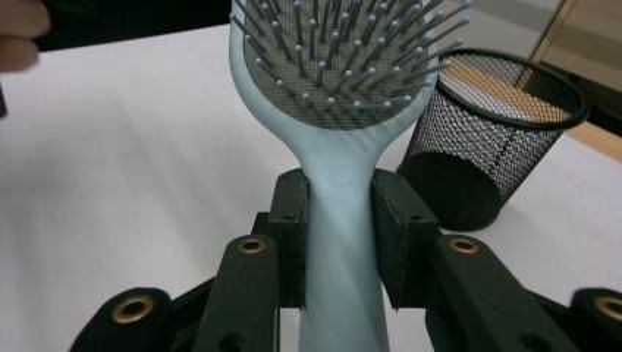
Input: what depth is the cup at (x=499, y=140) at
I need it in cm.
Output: 17.2
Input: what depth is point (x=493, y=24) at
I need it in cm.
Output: 124.3
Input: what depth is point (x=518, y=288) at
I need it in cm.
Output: 5.4
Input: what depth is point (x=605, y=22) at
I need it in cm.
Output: 103.3
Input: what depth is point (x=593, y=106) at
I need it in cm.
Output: 151.0
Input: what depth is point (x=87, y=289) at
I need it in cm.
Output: 18.1
